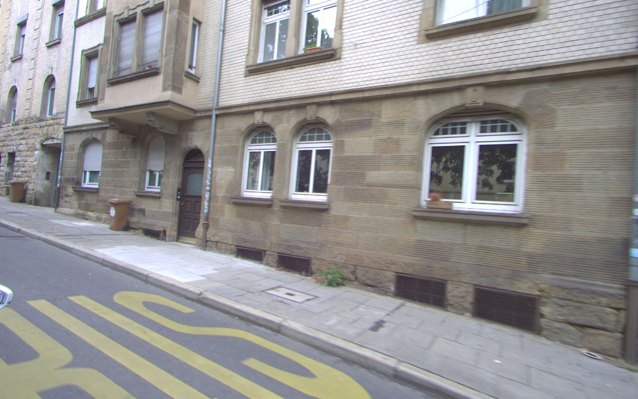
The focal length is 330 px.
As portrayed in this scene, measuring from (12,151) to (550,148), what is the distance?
839 inches

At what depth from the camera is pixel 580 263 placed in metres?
4.63

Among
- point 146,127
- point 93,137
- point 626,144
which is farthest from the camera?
point 93,137

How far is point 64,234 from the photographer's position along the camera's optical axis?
850 cm

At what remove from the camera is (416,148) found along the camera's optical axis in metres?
5.92

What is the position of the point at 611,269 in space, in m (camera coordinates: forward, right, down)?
(4.47, 3.97, 0.80)

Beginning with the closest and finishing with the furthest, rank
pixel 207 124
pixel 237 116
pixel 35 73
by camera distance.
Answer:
pixel 237 116 → pixel 207 124 → pixel 35 73

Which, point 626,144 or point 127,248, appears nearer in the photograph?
point 626,144

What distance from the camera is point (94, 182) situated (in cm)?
1213

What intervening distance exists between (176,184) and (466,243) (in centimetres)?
770

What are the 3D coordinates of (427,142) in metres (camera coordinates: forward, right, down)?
(6.05, 1.98, -1.18)

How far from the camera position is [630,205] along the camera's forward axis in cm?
442

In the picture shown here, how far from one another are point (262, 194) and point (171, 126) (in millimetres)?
3563

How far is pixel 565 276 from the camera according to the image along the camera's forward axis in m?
4.73

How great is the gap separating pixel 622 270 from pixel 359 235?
12.7ft

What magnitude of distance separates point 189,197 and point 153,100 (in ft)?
8.59

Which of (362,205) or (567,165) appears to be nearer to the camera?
(567,165)

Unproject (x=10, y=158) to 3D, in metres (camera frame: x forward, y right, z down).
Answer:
(16.20, -15.32, -2.38)

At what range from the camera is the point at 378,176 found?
6.23 meters

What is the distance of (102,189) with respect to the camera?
1126 cm

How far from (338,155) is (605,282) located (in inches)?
183

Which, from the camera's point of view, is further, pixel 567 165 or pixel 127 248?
pixel 127 248

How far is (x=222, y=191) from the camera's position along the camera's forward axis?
835cm
